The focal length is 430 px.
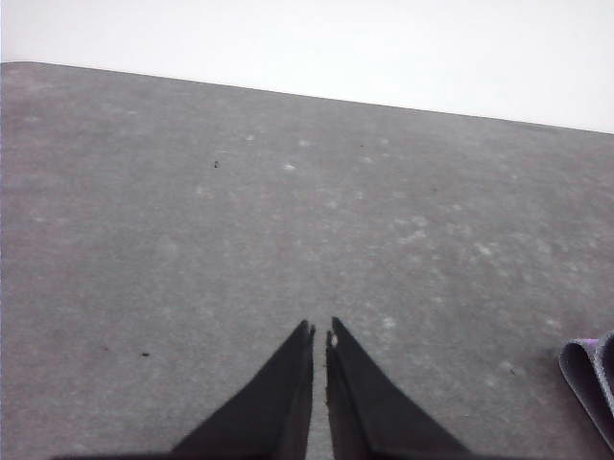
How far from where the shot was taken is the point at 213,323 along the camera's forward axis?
27.6 cm

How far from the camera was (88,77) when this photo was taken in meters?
0.63

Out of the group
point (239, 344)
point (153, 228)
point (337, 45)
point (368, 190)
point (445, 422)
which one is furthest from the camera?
point (337, 45)

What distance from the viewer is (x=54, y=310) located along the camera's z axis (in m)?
0.27

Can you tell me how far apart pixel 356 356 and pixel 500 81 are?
0.74m

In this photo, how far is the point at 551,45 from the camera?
2.279 feet

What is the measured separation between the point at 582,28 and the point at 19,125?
79.0 centimetres

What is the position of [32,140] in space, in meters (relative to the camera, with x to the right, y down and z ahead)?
(-0.292, -0.091, 0.445)

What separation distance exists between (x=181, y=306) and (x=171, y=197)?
5.51 inches

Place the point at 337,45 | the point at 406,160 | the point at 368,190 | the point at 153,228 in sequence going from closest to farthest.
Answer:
the point at 153,228
the point at 368,190
the point at 406,160
the point at 337,45

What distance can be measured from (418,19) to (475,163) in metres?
0.26

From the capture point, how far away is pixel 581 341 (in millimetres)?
273

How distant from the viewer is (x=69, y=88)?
0.58 m

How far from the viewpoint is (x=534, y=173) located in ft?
1.86

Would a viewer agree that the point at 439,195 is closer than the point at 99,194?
No

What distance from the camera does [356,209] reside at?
42.4cm

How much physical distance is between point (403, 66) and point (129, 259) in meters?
0.55

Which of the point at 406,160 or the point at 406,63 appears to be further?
the point at 406,63

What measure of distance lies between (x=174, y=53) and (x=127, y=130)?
0.760 feet

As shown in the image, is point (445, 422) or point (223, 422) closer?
point (223, 422)

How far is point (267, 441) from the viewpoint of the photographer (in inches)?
2.81

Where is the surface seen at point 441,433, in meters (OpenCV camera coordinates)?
(0.021, 0.035, 0.075)

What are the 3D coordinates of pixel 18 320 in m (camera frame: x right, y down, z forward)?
(-0.175, 0.053, 0.255)
